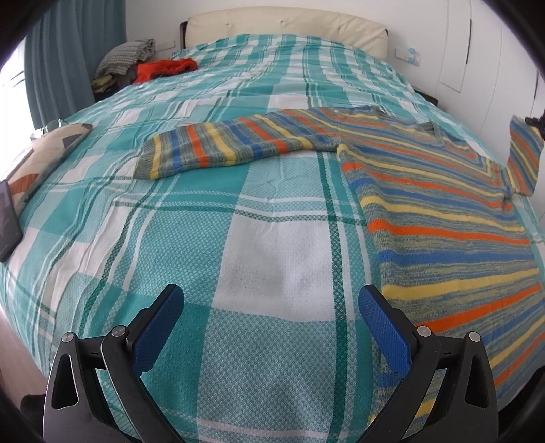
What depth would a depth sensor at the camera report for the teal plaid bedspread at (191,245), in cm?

Depth: 14.5 centimeters.

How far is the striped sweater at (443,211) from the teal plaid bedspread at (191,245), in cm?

Around 24.5 centimeters, point to point.

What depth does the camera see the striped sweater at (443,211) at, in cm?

Looks like 16.7 centimeters.

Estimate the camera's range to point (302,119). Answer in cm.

28.7 centimeters from the camera.

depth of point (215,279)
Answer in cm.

About 12.9 centimeters.

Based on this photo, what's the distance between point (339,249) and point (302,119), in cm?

~22.9 centimeters

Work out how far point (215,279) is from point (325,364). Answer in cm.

roughly 8.5 centimeters

